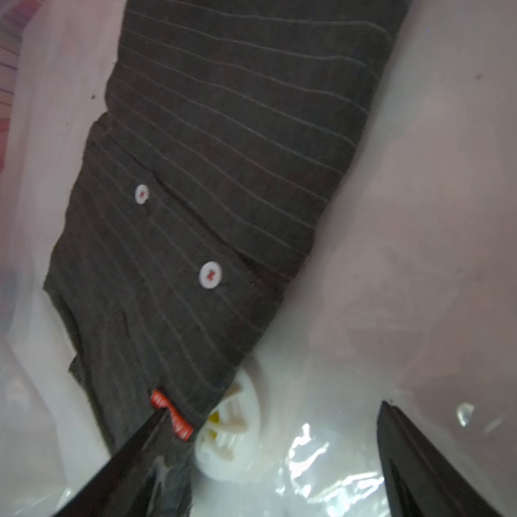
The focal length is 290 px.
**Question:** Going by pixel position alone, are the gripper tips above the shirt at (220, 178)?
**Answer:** No.

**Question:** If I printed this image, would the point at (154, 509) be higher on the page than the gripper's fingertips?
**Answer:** No.

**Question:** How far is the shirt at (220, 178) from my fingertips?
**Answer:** From the end effector fingertips to the shirt it is 4.3 inches.

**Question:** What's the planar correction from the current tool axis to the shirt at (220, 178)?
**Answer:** The in-plane displacement from the gripper axis to the shirt at (220, 178) amounts to 1.3 inches left and 2.2 inches up.

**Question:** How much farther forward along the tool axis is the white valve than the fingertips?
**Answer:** Along the gripper's pointing direction, the white valve lies ahead of the fingertips by 1.2 inches.

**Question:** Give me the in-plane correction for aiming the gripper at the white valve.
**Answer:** Aiming the tool tip at the white valve without moving forward requires 1.1 inches left and 1.8 inches down.

